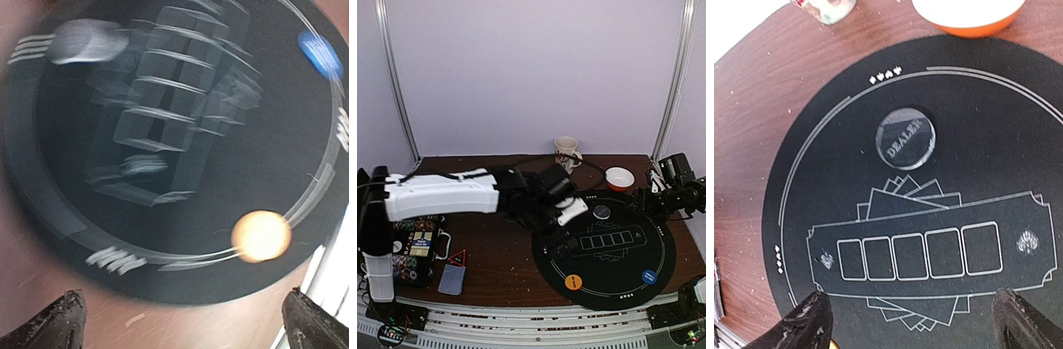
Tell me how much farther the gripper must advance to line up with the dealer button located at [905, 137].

roughly 6.9 in

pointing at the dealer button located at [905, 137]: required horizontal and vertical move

0.2 in to the left, then 0.9 in up

